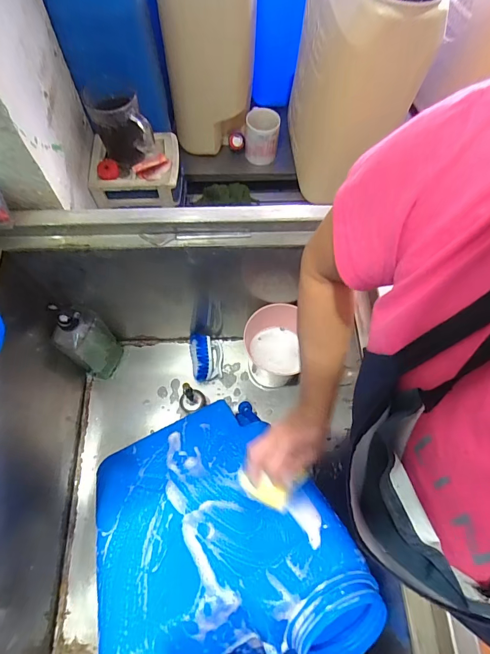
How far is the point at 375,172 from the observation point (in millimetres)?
259

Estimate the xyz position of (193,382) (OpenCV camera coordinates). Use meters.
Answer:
(-0.123, 0.134, 0.879)

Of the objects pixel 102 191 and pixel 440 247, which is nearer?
pixel 440 247

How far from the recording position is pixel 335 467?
2.093 feet

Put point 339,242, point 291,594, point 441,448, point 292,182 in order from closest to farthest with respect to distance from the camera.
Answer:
point 441,448
point 339,242
point 291,594
point 292,182

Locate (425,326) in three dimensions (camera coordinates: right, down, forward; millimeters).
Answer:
(116, 0, 236)

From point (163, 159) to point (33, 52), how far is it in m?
0.243

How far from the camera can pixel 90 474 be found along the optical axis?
0.798 metres

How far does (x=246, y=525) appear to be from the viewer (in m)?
0.478

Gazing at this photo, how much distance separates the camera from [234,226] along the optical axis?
1.820 feet

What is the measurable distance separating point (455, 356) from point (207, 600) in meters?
0.390

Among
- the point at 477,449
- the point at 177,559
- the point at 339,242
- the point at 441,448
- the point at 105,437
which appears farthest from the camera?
the point at 105,437

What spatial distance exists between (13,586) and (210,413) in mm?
531

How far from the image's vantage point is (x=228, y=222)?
54.8cm

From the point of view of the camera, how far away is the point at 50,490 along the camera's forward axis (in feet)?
2.703

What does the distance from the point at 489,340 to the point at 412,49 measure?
61.5 centimetres

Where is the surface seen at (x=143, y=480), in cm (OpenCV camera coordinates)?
(-16.6, 25.1, 59.5)

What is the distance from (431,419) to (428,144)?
17.3 centimetres

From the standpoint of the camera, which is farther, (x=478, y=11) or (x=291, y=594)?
(x=478, y=11)

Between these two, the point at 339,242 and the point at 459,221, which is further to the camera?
the point at 339,242

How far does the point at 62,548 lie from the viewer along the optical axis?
0.737 meters

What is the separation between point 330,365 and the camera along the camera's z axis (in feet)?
1.614

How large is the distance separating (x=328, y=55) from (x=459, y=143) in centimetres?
60.9
